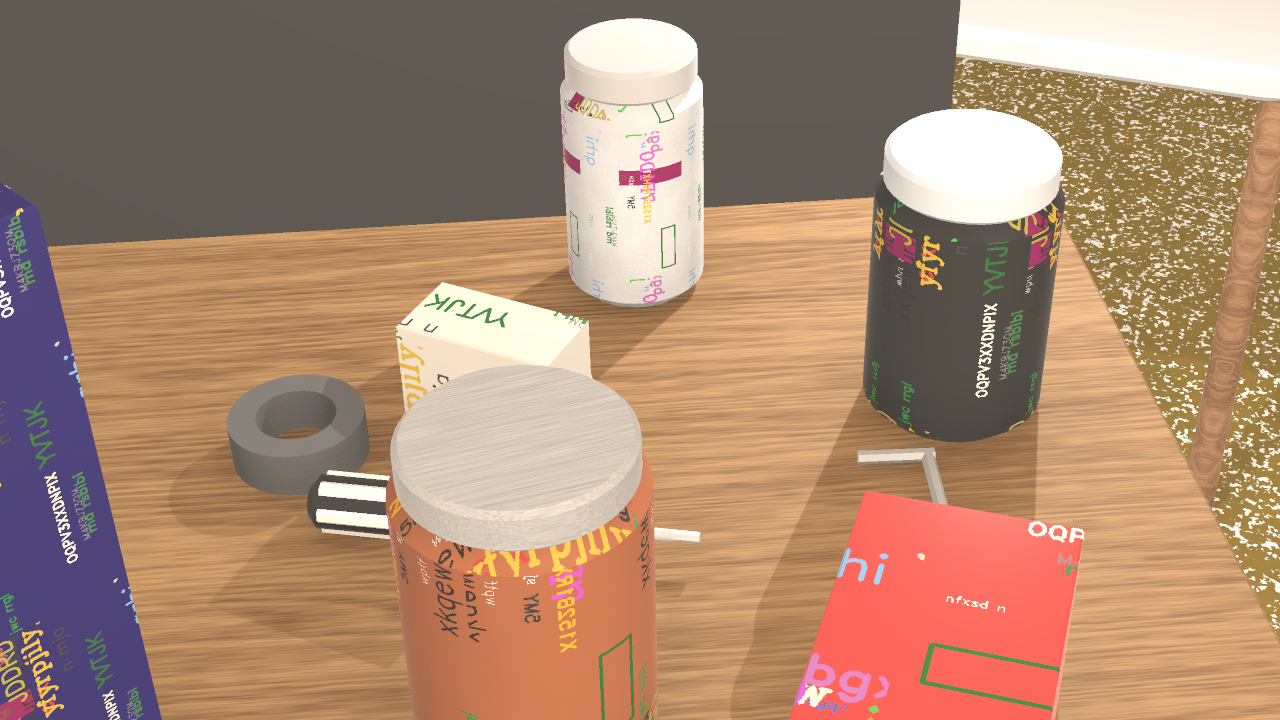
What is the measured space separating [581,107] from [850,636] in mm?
309

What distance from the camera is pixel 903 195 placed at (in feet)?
2.27

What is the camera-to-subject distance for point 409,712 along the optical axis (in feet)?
2.07

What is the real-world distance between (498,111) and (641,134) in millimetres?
363

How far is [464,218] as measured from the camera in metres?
1.16

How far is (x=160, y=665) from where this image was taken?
0.65 meters

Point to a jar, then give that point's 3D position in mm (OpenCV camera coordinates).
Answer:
(524, 550), at (-33, 54, 527)

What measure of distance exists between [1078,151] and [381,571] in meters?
1.75

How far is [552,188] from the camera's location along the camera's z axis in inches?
45.37

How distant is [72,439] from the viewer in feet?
1.69

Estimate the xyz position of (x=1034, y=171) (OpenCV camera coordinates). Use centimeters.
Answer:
(14.6, -7.0, 68.5)

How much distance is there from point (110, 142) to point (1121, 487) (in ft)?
2.17

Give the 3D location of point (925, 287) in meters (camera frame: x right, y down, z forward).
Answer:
(0.108, -0.027, 0.700)

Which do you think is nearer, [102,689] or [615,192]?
[102,689]

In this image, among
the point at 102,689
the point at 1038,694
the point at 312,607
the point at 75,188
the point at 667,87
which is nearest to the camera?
the point at 1038,694

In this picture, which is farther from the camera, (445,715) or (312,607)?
(312,607)

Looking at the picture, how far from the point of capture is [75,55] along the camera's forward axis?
107.5 cm

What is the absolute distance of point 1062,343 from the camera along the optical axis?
0.80 metres
